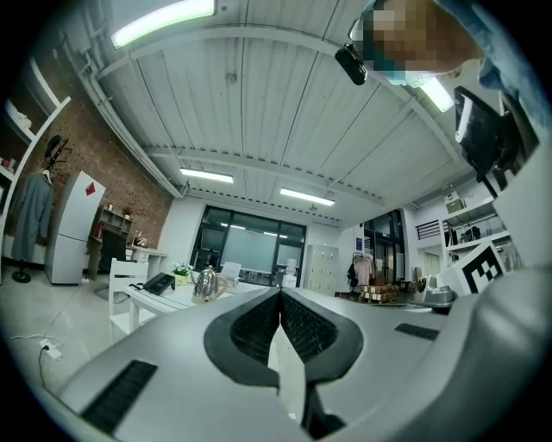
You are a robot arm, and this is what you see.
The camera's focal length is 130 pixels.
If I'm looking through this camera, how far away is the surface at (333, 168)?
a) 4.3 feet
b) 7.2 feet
b
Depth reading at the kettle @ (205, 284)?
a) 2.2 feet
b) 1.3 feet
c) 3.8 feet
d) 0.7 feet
a
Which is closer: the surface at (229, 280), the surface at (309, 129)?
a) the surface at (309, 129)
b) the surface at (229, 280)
a
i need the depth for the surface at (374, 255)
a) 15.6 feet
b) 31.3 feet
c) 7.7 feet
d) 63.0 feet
a
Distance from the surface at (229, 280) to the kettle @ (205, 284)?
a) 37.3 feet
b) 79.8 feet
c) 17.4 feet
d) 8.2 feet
d
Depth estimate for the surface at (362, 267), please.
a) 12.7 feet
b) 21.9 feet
a
